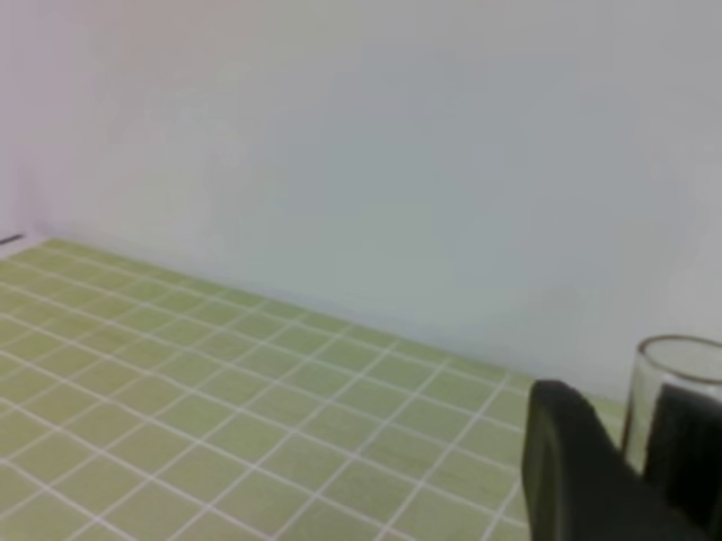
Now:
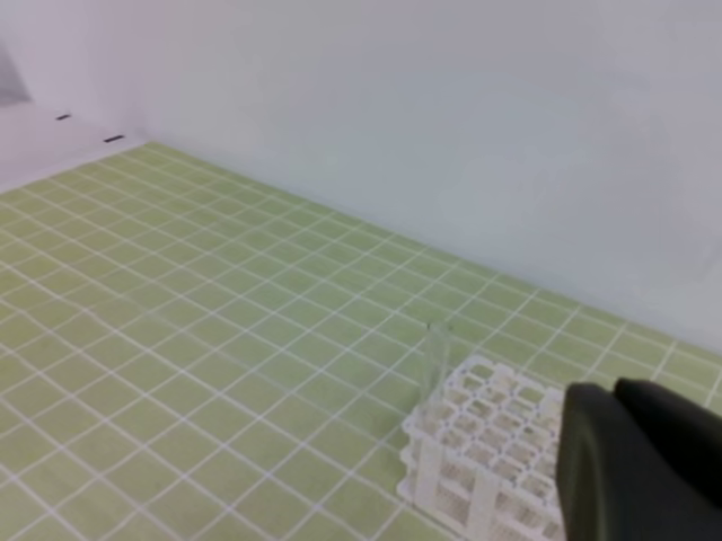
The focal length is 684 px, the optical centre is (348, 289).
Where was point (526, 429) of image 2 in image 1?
out of view
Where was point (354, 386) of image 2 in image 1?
out of view
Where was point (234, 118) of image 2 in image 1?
[154, 195]
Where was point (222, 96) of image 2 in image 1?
[136, 166]
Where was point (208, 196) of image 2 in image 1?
[119, 307]
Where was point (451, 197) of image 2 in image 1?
[481, 278]
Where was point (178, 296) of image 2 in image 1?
[40, 490]
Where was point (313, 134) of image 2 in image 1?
[263, 205]
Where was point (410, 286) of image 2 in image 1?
[434, 429]
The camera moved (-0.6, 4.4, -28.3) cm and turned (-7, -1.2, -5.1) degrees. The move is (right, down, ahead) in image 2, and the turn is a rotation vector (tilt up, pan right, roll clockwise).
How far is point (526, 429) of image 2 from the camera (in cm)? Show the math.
In image 1: out of view, so can't triangulate
Depth ≈ 46.8 cm
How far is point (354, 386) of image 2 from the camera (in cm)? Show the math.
In image 1: out of view, so can't triangulate
Depth ≈ 59.7 cm
